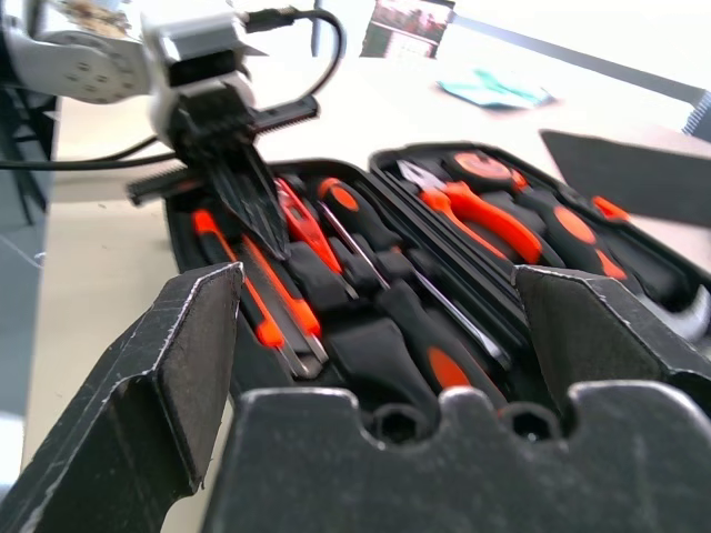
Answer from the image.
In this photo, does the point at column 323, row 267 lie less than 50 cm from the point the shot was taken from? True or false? True
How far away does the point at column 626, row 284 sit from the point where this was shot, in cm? 24.5 cm
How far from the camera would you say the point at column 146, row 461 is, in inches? 2.4 in
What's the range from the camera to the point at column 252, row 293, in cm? 22.0 cm
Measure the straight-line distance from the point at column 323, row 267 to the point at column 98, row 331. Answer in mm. 120 mm
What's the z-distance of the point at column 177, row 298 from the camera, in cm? 7.2 cm
